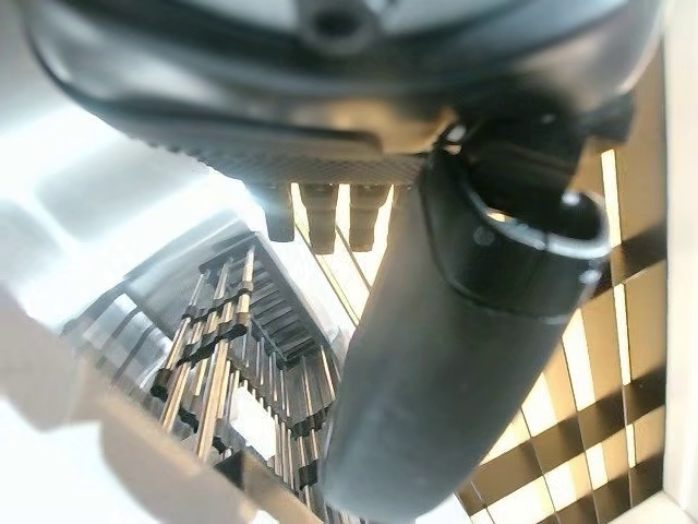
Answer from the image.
more remote of the point at x=333, y=447 and the point at x=354, y=164: the point at x=333, y=447
viewer distance to the point at x=480, y=348: 5.5 cm
how much farther the point at x=26, y=316 is than the point at x=425, y=112: 2.2 cm
lens-to-point at x=417, y=206 distance: 5.4 cm
the point at x=370, y=403 observed depth: 7.2 cm
Euclidean the point at x=370, y=403–the point at x=425, y=112: 5.7 cm
Euclidean distance the point at x=26, y=316 to the point at x=417, y=206: 8.4 cm
